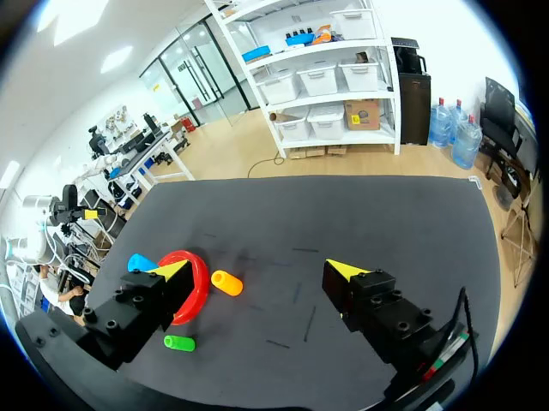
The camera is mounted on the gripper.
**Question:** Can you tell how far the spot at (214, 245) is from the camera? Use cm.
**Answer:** 37.8 centimeters

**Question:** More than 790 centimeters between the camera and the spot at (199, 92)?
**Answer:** no

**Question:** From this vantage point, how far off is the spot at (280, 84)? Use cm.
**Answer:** 114.9 centimeters

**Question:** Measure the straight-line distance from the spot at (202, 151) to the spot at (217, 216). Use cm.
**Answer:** 258.5 centimeters

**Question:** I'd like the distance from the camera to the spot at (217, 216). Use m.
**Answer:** 0.438 meters

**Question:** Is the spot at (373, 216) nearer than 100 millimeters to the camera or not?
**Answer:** no

